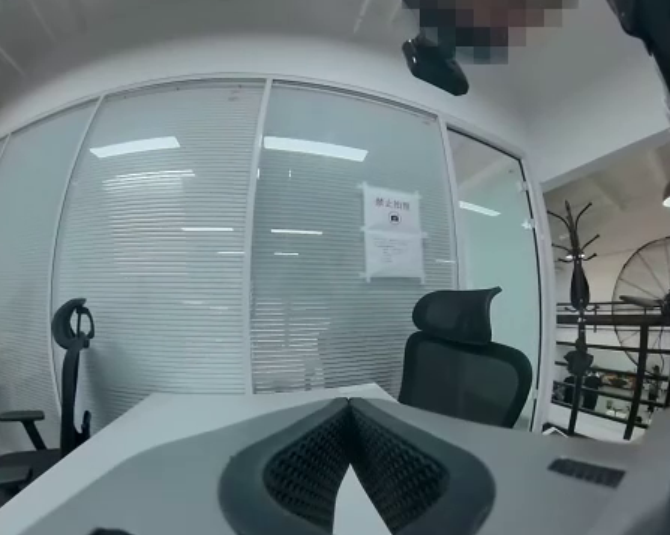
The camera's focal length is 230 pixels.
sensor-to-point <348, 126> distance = 1137 mm
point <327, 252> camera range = 1010 mm
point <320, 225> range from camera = 1021 mm
